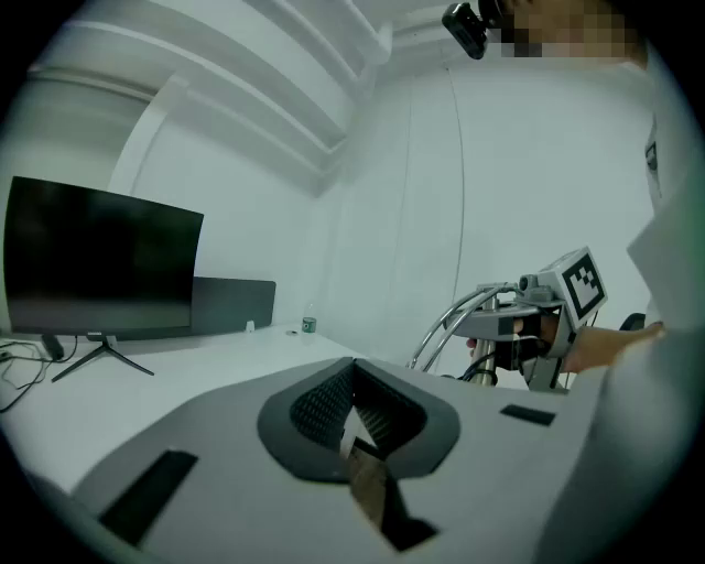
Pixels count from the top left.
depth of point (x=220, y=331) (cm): 58.2
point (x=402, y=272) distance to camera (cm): 79.1
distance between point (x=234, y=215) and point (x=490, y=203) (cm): 113.7
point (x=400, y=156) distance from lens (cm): 82.3
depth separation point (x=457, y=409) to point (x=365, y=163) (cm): 89.3
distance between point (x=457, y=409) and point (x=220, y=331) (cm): 82.1
